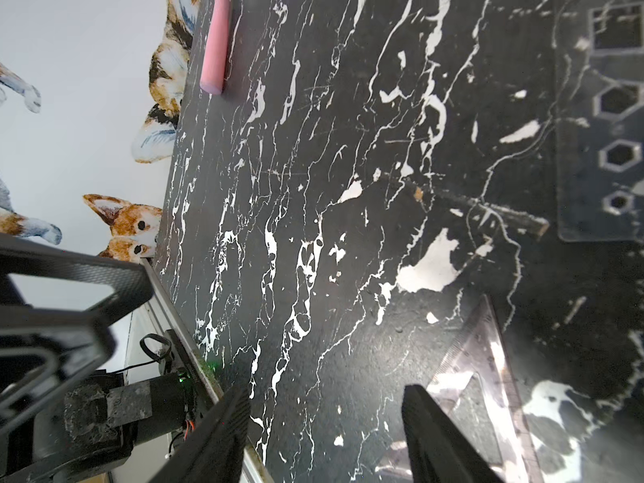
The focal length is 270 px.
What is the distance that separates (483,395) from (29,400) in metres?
0.183

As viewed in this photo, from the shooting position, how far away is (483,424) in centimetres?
13.0

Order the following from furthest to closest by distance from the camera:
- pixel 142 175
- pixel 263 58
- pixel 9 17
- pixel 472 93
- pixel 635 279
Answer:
pixel 142 175
pixel 9 17
pixel 263 58
pixel 472 93
pixel 635 279

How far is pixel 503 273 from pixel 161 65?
0.591m

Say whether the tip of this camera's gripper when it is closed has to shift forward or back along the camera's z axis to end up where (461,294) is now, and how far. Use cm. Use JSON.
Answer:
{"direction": "forward", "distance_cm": 4.6}

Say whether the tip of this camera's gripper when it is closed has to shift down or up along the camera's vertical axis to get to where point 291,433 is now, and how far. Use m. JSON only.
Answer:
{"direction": "down", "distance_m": 0.097}

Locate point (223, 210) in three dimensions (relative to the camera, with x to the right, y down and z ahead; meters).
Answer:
(-0.119, -0.035, 0.329)

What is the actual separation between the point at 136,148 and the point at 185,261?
251 millimetres

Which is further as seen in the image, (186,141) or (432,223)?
(186,141)

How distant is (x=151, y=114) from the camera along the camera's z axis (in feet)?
1.626

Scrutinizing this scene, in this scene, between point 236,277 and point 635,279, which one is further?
point 236,277

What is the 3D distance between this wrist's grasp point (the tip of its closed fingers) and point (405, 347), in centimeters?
8.1

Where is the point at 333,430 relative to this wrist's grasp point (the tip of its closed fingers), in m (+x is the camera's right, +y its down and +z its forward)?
(0.006, 0.076, 0.099)

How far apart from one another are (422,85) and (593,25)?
74 mm

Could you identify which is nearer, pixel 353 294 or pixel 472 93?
pixel 472 93

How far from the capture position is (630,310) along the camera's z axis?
99 mm

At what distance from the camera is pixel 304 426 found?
0.701 feet

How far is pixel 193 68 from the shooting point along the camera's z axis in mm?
420

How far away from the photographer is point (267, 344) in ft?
0.831

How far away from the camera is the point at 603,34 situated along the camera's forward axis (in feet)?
0.360

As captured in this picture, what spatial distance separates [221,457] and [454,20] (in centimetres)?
21.2

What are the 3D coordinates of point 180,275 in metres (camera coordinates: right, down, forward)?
(-0.216, 0.048, 0.414)

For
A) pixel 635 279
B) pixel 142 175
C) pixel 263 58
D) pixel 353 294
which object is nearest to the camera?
pixel 635 279

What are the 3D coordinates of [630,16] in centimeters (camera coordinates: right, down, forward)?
(12.1, -8.2, 10.5)

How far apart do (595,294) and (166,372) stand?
0.435 metres

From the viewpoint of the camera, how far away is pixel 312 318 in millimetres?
215

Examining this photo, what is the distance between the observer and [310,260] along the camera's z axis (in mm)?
220
